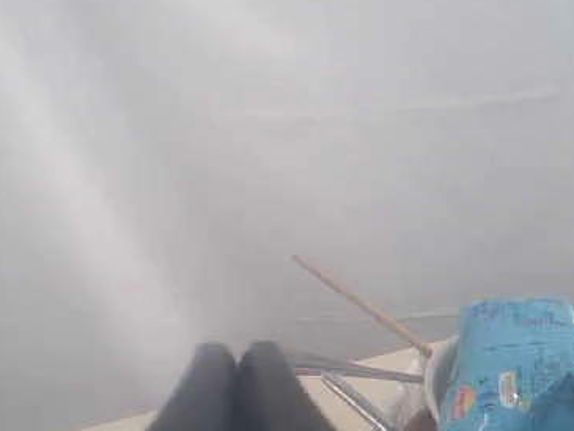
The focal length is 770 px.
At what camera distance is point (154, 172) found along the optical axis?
0.894m

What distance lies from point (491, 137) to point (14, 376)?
643mm

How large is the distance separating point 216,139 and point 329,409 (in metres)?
0.398

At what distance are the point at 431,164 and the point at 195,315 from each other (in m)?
0.344

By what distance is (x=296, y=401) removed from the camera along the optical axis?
9.6 cm

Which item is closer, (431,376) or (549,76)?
(431,376)

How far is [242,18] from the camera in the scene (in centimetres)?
86.4

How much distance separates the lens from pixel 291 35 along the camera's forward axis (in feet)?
2.886

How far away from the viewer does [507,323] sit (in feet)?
1.378

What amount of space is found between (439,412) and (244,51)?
21.97 inches

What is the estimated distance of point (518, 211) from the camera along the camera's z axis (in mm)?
987

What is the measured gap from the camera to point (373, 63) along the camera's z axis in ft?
2.979

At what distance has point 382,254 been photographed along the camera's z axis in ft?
3.203

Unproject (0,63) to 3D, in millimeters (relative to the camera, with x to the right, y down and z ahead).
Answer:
(-302, -160, 801)

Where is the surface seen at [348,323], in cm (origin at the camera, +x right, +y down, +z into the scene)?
(7.7, 13.7, 98.8)

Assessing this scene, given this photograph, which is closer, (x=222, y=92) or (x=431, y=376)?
(x=431, y=376)

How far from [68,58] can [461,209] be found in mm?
504

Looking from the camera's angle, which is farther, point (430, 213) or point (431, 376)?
point (430, 213)

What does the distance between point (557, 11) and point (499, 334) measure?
62.5 centimetres

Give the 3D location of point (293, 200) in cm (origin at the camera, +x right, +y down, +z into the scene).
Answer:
(0.7, -1.8, 94.1)

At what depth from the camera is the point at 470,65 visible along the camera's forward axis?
3.044ft
